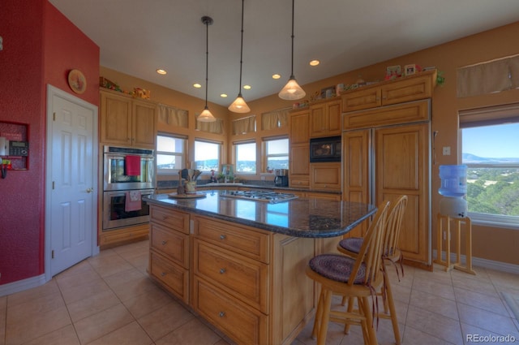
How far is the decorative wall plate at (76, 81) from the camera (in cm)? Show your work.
Endpoints: (77, 69), (77, 94)
Actual size ≈ 31.4 cm
Apparent size = 94 - 69 = 25 px
Focal length ≈ 210 px
Distance from the camera = focal length × actual size / apparent size = 210 × 31.4 / 25 = 263.8 cm
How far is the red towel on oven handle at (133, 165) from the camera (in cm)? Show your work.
Endpoints: (132, 154), (132, 176)
Actual size ≈ 34.6 cm
Apparent size = 176 - 154 = 22 px
Distance from the camera = focal length × actual size / apparent size = 210 × 34.6 / 22 = 330.3 cm
